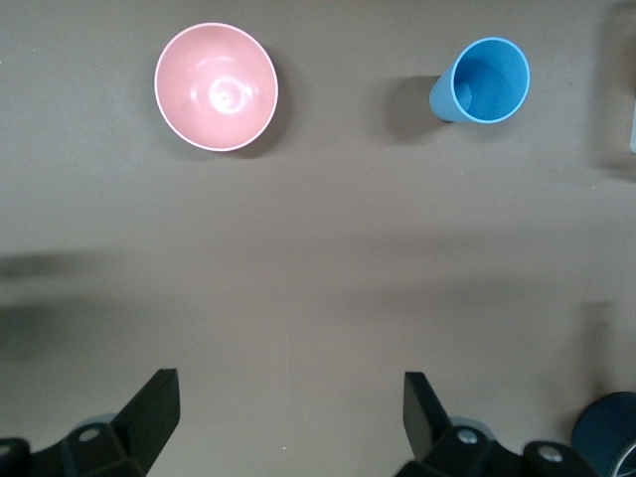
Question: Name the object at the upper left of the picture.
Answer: a pink bowl

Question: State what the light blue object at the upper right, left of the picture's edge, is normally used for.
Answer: holding drinks

Question: Taking 84cm as the threshold, is the pink bowl at column 216, row 86 beyond it from the camera? True or false?
Answer: False.

Question: Based on this photo, what's the distance between the pink bowl at column 216, row 86 and the blue cup at column 482, row 79, in cm?
Answer: 32.2cm.

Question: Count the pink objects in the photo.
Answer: one

Question: Distance from camera to the blue cup at column 482, row 79: does it exceed 80cm? True or false?
Answer: False.

